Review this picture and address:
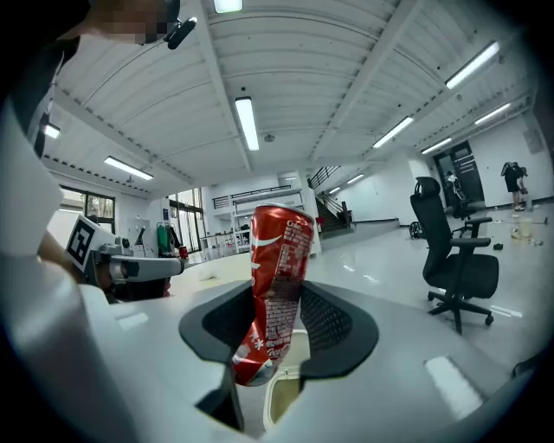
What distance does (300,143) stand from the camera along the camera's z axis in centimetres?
298.7

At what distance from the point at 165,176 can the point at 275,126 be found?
3.198m

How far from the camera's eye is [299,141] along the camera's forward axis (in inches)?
114.05

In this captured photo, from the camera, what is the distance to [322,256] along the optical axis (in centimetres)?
317.0

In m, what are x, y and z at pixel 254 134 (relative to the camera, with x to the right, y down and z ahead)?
(-0.432, -1.363, 1.901)

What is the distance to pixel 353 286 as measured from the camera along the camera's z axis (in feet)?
4.853

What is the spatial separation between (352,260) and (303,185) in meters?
2.380

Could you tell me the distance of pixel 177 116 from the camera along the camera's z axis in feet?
4.469

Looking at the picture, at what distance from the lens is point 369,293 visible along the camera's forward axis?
123.0 cm

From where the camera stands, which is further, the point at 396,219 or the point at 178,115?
the point at 396,219

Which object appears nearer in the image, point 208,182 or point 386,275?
point 386,275

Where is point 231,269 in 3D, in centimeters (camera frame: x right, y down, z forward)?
(-36.5, 38.0, 88.6)

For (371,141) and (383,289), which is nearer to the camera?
(383,289)

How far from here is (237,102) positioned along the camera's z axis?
4.013ft

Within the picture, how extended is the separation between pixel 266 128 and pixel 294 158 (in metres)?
1.670

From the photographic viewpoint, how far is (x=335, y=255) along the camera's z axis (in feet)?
9.894

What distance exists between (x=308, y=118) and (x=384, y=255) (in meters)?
3.071
